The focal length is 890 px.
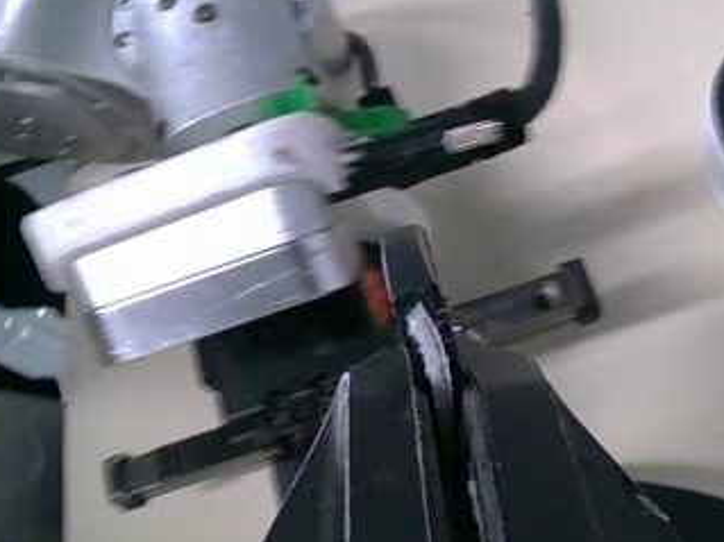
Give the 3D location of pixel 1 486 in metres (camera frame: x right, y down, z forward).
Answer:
(-0.169, 0.101, 0.413)

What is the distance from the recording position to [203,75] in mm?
201

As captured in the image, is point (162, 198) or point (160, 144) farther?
point (160, 144)

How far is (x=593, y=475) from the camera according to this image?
0.073 metres

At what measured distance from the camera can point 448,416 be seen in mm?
87

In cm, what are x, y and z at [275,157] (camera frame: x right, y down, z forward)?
(-1.3, -1.7, 13.3)

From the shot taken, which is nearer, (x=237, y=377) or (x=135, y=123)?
(x=237, y=377)

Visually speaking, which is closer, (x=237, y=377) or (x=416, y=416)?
(x=416, y=416)

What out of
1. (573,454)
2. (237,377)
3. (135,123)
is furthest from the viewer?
(135,123)

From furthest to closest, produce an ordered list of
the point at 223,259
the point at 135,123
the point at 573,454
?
the point at 135,123
the point at 223,259
the point at 573,454

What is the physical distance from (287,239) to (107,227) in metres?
0.028

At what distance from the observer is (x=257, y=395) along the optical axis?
0.577 ft

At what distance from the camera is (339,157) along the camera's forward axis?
14.0 centimetres

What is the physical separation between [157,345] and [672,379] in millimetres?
134

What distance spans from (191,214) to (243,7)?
0.288 ft

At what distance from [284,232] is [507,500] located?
72 millimetres

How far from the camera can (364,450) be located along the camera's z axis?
7.5cm

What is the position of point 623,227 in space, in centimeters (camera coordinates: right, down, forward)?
(7.3, -1.2, 24.6)

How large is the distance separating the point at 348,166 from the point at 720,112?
12.1 cm

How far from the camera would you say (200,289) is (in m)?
0.135

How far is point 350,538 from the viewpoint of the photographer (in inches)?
2.61

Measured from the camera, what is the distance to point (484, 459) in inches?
2.93

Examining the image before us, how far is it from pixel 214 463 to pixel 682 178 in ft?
0.495
